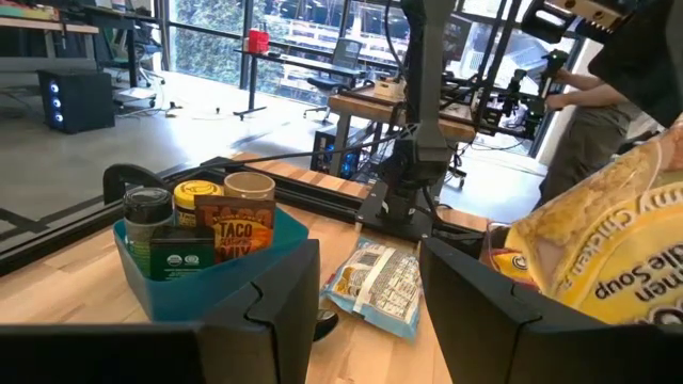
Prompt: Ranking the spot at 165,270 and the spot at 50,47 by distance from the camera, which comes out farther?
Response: It would be the spot at 50,47.

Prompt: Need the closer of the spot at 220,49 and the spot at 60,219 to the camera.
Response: Looks like the spot at 60,219.

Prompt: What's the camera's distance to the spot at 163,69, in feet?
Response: The spot at 163,69 sits about 17.1 feet away.

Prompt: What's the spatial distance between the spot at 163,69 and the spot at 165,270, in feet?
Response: I get 19.1 feet.

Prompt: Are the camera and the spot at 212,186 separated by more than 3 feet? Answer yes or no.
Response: no

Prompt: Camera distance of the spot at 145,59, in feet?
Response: About 16.1 feet.

